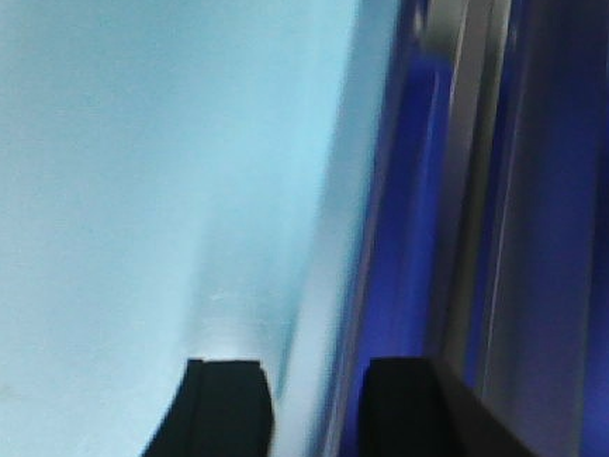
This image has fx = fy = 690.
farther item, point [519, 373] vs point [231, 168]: point [519, 373]
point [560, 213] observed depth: 28.2 cm
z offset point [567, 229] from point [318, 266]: 10.0 cm
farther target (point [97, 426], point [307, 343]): point [97, 426]
